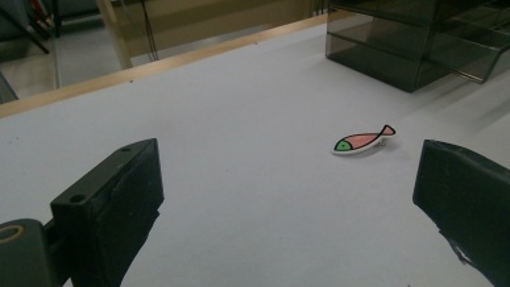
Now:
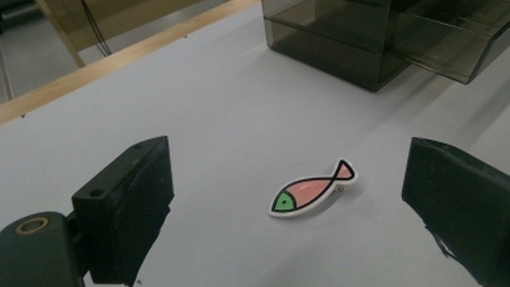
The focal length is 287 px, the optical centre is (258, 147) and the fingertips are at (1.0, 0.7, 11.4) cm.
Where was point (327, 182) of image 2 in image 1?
[375, 136]
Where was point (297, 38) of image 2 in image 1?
[351, 51]
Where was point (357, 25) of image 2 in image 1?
[404, 41]
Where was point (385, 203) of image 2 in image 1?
[415, 155]
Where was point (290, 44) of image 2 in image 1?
[344, 55]
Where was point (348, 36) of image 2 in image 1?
[395, 49]
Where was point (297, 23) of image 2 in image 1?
[354, 38]
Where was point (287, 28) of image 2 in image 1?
[345, 41]
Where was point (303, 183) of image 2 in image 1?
[357, 136]
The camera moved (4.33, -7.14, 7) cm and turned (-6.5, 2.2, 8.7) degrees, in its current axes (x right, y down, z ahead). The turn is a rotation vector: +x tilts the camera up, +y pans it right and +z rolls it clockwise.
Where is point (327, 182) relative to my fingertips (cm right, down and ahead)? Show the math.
Same point in image 1: (375, 136)
Lens distortion: small
Corrected for the turn = (375, 136) rotated by (6.5, -2.2, -8.7) degrees = (358, 87)
Shift in y = 87 - 182 = -95 px
Pixels from centre = 87 - 147 = -60 px
Depth = (focal length · move down - pixels from centre · move ahead) / shift = (287 · (-7.14) - (-60) · 7) / (-95) = (-2049.18 - (-420)) / (-95) = -1629.18 / (-95) = 17.1 cm
Right of the camera = (x - centre x) · depth / focal length = (327 - 258) · 17.1 / 287 = 4.1 cm
Down from the camera = (y - centre y) · depth / focal length = (182 - 147) · 17.1 / 287 = 2.1 cm
From the fingertips = (right, down, depth) - fingertips = (4.1, 2.1, 17.1) - (1.0, 0.7, 11.4) = (3.1, 1.4, 5.7) cm
Between the fingers? no
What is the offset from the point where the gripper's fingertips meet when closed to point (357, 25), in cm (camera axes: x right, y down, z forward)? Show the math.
Same point in image 1: (404, 41)
Lens distortion: small
Corrected for the turn = (404, 41) rotated by (6.5, -2.2, -8.7) degrees = (377, -17)
Shift in y = -17 - 25 = -42 px
Pixels from centre = -17 - 147 = -164 px
Depth = (focal length · move down - pixels from centre · move ahead) / shift = (287 · (-7.14) - (-164) · 7) / (-42) = (-2049.18 - (-1148)) / (-42) = -901.18 / (-42) = 21.5 cm
Right of the camera ≈ 7.5 cm
Down from the camera ≈ -9.2 cm
From the fingertips = (right, down, depth) - fingertips = (7.5, -9.2, 21.5) - (1.0, 0.7, 11.4) = (6.5, -9.9, 10.1) cm
Between the fingers? no
